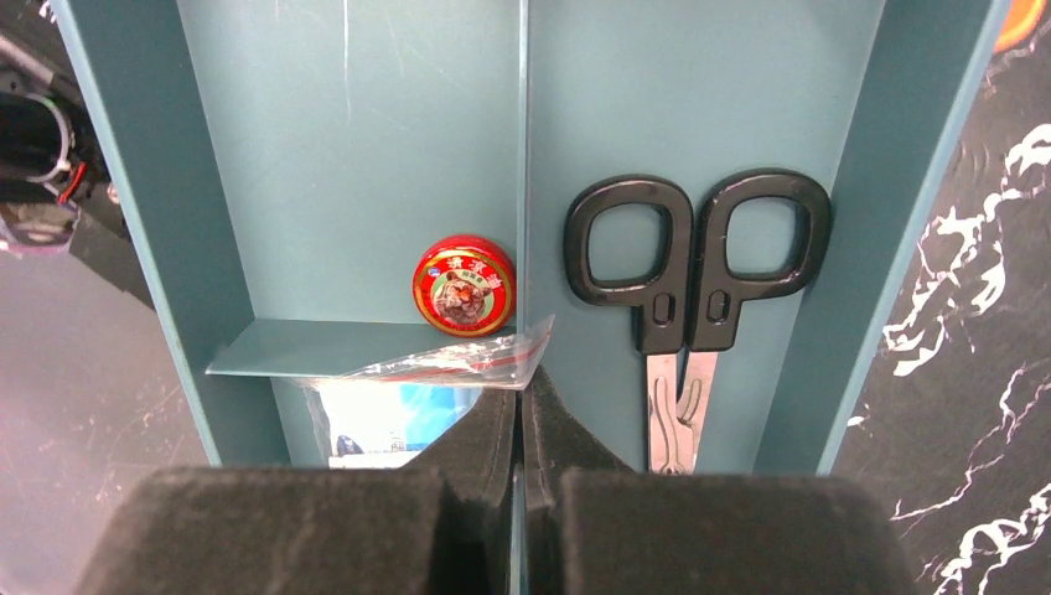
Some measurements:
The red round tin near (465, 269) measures 25 mm across.
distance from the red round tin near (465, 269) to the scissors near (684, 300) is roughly 56 mm
